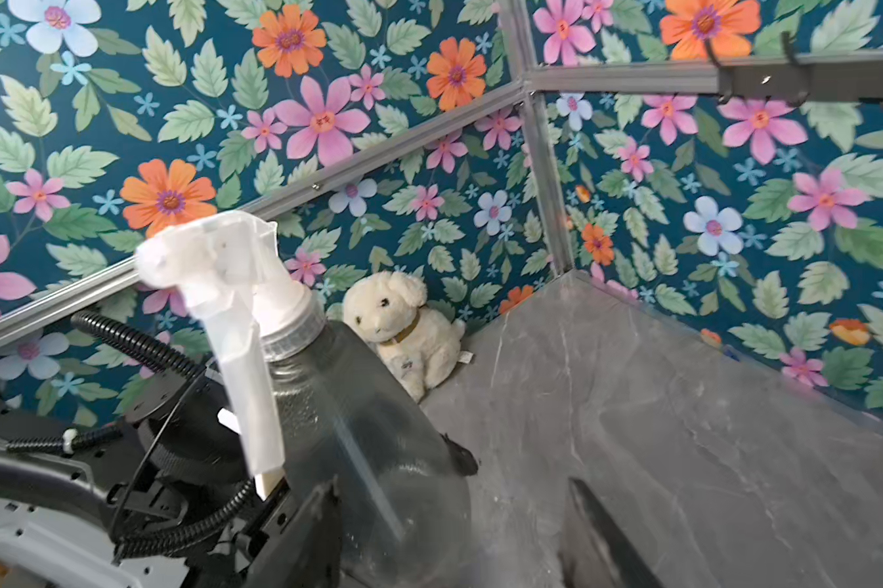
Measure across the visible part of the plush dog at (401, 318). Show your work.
Real size ≈ 22.3 cm
Opposite edges: (364, 277), (450, 373)
Size in pixels = sqrt((450 - 364)^2 + (373 - 277)^2) = 129 px
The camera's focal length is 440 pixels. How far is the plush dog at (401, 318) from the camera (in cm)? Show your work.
Depth = focal length * real size / size in pixels = 440 * 22.3 / 129 = 76.1 cm
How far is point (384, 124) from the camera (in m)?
0.75
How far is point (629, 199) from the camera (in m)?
0.75
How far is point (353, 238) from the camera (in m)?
0.79
